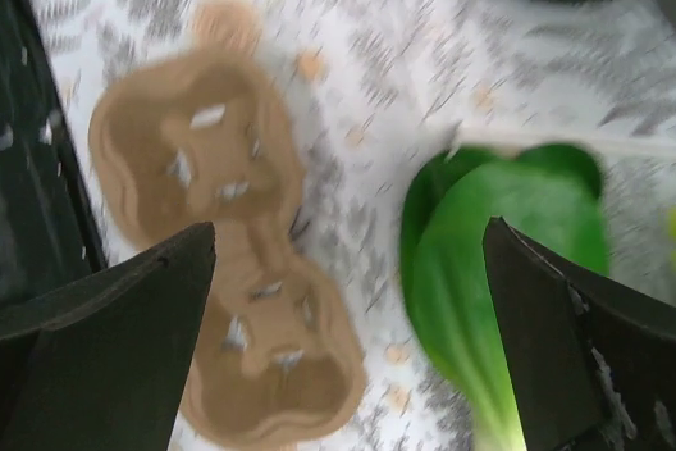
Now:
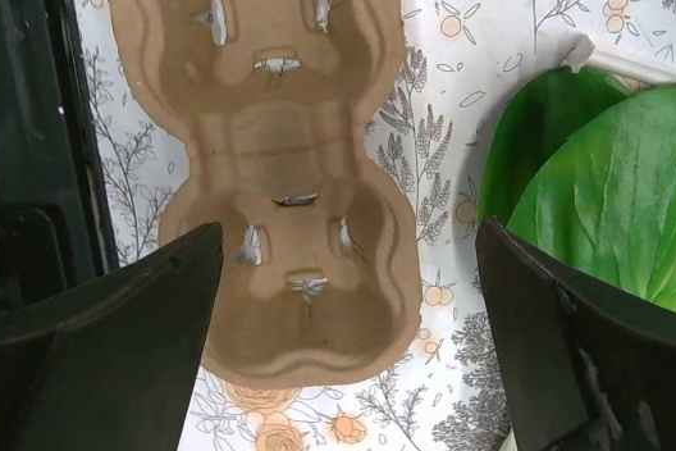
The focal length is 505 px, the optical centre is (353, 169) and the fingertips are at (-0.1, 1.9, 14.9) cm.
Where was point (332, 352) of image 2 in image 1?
[303, 412]
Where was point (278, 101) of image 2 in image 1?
[229, 218]
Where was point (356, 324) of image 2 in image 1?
[321, 386]
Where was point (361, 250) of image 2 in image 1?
[315, 324]
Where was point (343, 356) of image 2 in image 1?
[312, 414]
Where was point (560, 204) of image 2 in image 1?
[444, 262]
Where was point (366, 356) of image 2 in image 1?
[330, 412]
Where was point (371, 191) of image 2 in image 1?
[304, 278]
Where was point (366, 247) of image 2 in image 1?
[315, 323]
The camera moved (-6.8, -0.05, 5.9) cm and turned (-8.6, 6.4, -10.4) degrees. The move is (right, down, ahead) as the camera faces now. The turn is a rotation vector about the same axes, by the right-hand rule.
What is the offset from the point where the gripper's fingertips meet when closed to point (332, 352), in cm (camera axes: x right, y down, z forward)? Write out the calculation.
Same point in image 1: (303, 412)
Lens distortion: small
With the camera's turn undone = (303, 412) rotated by (8.6, -6.4, 10.4) degrees = (215, 311)
Parallax in x = 215 - 332 = -117 px
Pixels from centre = 215 - 353 = -138 px
Depth = (focal length * move right - pixels from centre * move ahead) / parallax = (505 * (-6.8) - (-138) * 5.9) / (-117) = (-3434 - (-814.2)) / (-117) = -2619.8 / (-117) = 22.4 cm
Right of the camera = (x - centre x) * depth / focal length = (332 - 353) * 22.4 / 505 = -0.9 cm
Down from the camera = (y - centre y) * depth / focal length = (352 - 169) * 22.4 / 505 = 8.1 cm
Offset = (right, down, depth) - fingertips = (-0.9, 8.1, 22.4) - (-0.1, 1.9, 14.9) = (-0.8, 6.2, 7.5) cm
Between the fingers? no
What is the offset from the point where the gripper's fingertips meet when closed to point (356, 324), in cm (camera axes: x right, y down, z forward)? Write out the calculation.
Same point in image 1: (321, 386)
Lens distortion: small
With the camera's turn undone = (321, 386) rotated by (8.6, -6.4, 10.4) degrees = (236, 290)
Parallax in x = 236 - 356 = -120 px
Pixels from centre = 236 - 353 = -117 px
Depth = (focal length * move right - pixels from centre * move ahead) / parallax = (505 * (-6.8) - (-117) * 5.9) / (-120) = (-3434 - (-690.3)) / (-120) = -2743.7 / (-120) = 22.9 cm
Right of the camera = (x - centre x) * depth / focal length = (356 - 353) * 22.9 / 505 = 0.1 cm
Down from the camera = (y - centre y) * depth / focal length = (324 - 169) * 22.9 / 505 = 7.0 cm
Offset = (right, down, depth) - fingertips = (0.1, 7.0, 22.9) - (-0.1, 1.9, 14.9) = (0.2, 5.1, 8.0) cm
Between the fingers? no
